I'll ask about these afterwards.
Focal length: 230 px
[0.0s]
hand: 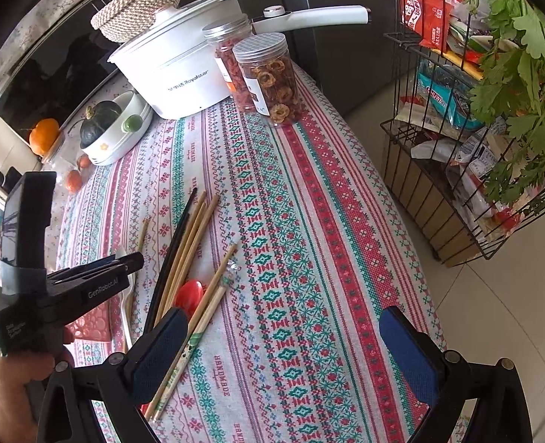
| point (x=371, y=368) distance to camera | 0.143 m |
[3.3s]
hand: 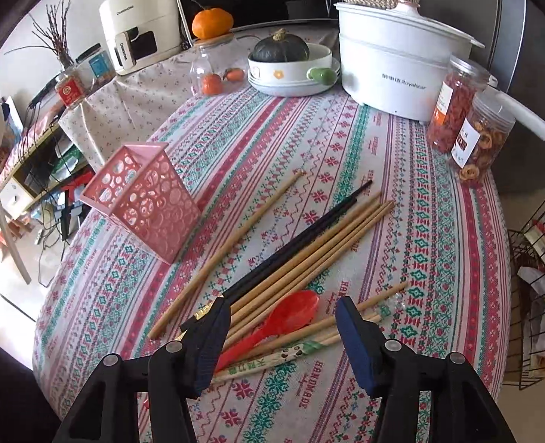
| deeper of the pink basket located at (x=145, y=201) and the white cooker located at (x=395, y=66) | The white cooker |
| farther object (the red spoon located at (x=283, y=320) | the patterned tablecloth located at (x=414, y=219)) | The patterned tablecloth |
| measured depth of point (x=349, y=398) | 0.129 m |
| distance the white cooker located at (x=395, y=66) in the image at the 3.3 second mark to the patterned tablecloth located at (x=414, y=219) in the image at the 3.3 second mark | 0.213 m |
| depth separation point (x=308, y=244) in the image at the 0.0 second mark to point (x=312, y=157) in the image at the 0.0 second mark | 0.042 m |
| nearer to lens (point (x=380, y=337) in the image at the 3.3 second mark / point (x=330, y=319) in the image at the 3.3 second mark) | Point (x=380, y=337) in the image at the 3.3 second mark |
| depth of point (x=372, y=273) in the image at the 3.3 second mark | 0.185 m |
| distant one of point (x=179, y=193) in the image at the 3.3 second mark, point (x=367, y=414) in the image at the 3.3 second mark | Point (x=179, y=193) in the image at the 3.3 second mark |
